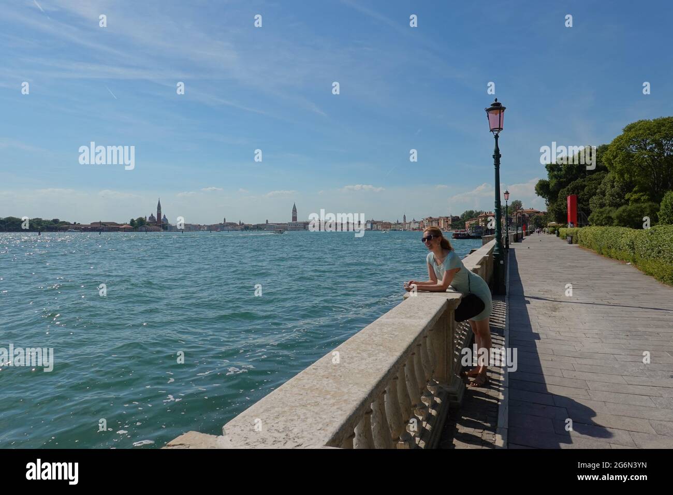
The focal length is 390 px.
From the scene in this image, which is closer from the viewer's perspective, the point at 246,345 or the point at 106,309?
the point at 246,345

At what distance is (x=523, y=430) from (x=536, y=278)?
12142 millimetres

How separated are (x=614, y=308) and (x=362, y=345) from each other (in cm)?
877

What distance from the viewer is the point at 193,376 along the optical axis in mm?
8359

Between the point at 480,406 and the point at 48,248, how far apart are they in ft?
264

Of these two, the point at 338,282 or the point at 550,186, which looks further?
the point at 550,186

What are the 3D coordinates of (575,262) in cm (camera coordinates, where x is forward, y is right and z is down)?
(2002, 1213, 75)

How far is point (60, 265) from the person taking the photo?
115ft

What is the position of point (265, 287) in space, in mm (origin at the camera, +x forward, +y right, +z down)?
(21703, -3883, 2176)

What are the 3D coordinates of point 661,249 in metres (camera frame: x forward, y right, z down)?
(13.79, 11.34, 0.08)

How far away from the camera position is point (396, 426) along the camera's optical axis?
2.74m

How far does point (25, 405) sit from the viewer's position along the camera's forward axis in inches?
290

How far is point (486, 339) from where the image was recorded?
186 inches

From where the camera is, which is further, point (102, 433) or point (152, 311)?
point (152, 311)

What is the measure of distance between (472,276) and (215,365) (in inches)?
258

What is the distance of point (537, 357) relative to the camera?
584 centimetres

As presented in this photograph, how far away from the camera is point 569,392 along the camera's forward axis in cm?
457

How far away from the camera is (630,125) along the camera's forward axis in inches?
1644

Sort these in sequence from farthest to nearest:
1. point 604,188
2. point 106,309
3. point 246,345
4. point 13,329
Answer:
point 604,188 > point 106,309 > point 13,329 > point 246,345

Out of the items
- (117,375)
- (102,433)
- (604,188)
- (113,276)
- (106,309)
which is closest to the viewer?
(102,433)

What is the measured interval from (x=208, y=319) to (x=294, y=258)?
2842 centimetres

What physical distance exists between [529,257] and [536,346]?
19.6 m

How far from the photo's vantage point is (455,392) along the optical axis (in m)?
3.97
